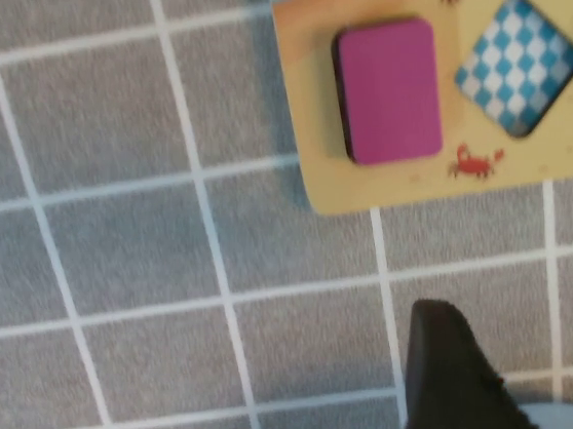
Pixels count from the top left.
(1) In this image, is the surface at (71,41) over 7.2 cm away from the camera?
Solution: Yes.
(2) Distance of the surface at (103,174) from the lens, in centimetres? Roughly is fine. Reply in plain English.
Solution: Maybe 18 cm.
(3) Is the surface at (390,259) more distant from the camera than 9 cm?
Solution: Yes.
(4) Compute the depth of the surface at (505,301) in camera coordinates. In centimetres, please. Roughly is fine. Reply in plain English.
Solution: Approximately 18 cm.
(5) what depth is the surface at (151,40) at
In centimetres, please. Roughly is fine. Reply in plain English.
Solution: The surface at (151,40) sits about 17 cm away.
(6) How far is the surface at (81,188) from where the picture was taken, in centimetres? Roughly is fine. Reply in plain English.
Solution: 18 cm from the camera.
(7) How far is the surface at (191,306) from where the picture was taken, in centimetres? Roughly is fine. Reply in plain English.
Solution: 19 cm or so.
